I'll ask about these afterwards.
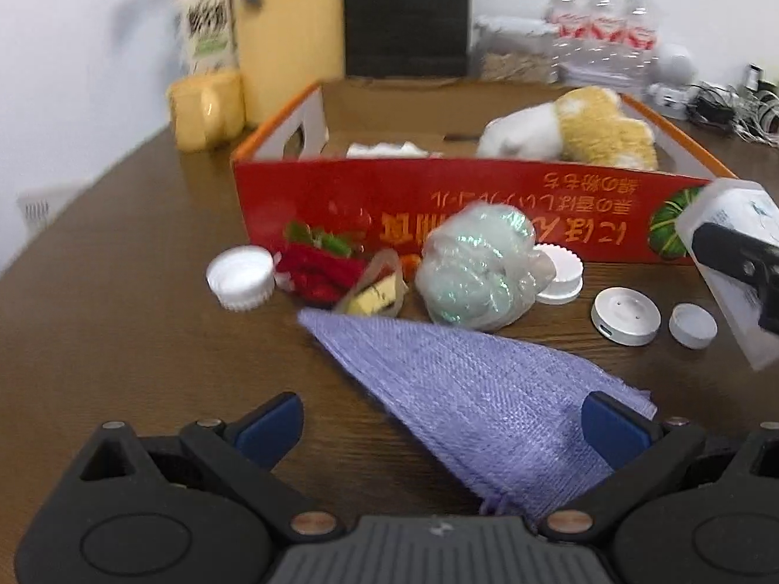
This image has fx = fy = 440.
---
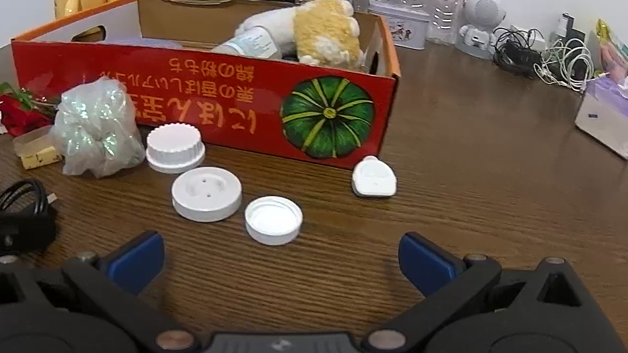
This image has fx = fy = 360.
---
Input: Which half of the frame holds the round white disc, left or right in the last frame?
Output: left
